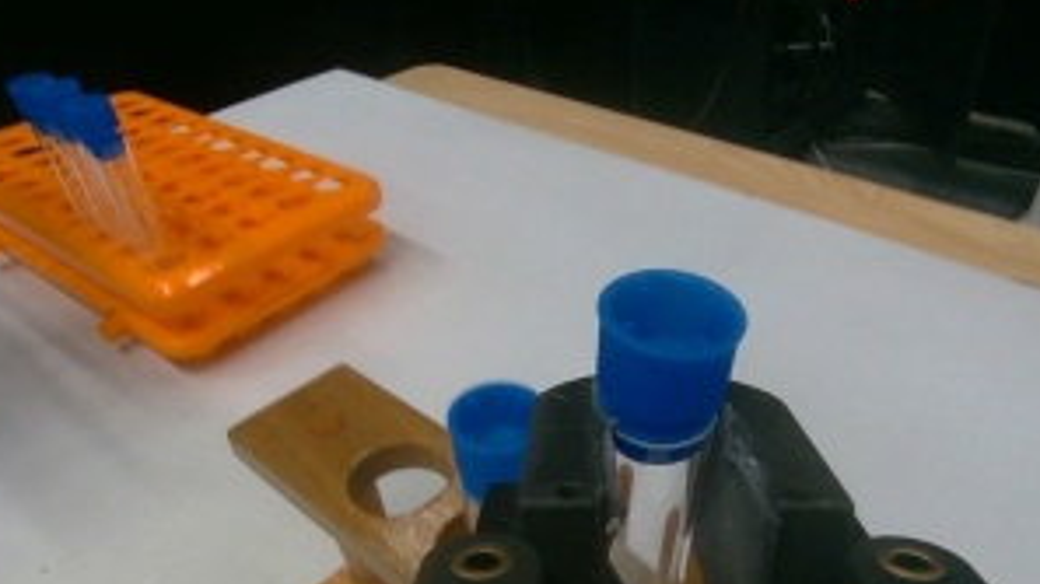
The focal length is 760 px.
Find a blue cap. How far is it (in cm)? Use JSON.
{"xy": [674, 319], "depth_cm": 7.5}
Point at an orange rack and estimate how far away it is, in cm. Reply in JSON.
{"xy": [264, 208], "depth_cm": 35.3}
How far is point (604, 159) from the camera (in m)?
0.486
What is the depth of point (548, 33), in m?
1.577
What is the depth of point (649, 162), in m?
0.519
